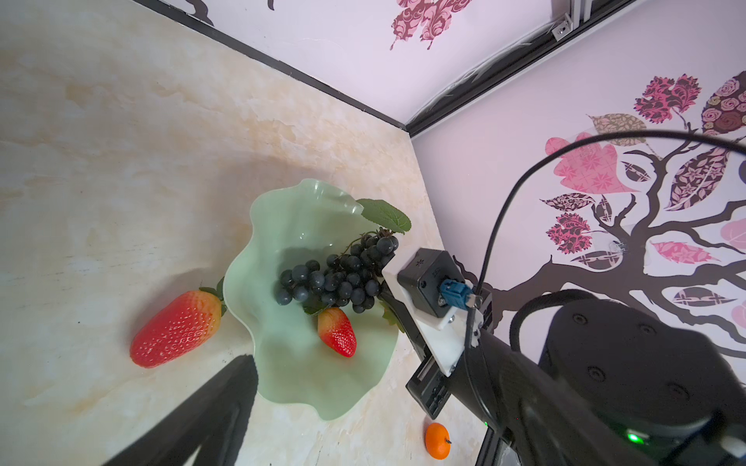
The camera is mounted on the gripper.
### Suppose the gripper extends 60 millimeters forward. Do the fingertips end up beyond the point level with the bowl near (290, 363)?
no

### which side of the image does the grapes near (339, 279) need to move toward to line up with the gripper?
right

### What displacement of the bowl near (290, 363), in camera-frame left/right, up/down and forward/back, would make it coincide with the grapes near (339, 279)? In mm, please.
right 43 millimeters, up 71 millimeters, forward 43 millimeters

